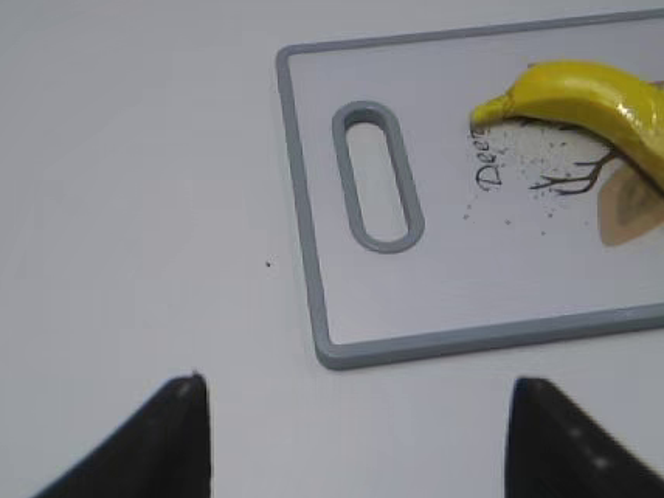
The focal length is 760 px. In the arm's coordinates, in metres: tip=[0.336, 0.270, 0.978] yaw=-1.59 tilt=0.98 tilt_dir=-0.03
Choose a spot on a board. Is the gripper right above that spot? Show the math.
Board: at (501, 261)
Where the gripper would land: below the picture
Error right in the picture ≈ 0.081 m
Error up in the picture ≈ 0.175 m
Picture right, in the arm's axes = (cos(yaw), sin(yaw)) = (cos(-1.59), sin(-1.59)) = (-0.019, -1.000)
Picture up, in the arm's axes = (-sin(yaw), cos(yaw)) = (1.000, -0.019)
Move = error right × picture right + error up × picture up = 0.081 × (-0.019, -1.000) + 0.175 × (1.000, -0.019) = (0.173, -0.084) m
New position = tip + move = (0.336, 0.270) + (0.173, -0.084) = (0.509, 0.186) m
Distance to move = √(0.173² + (-0.084)²) = 0.192 m
Lined up (within 0.02 m)? 0.192 ≥ 0.02, so no
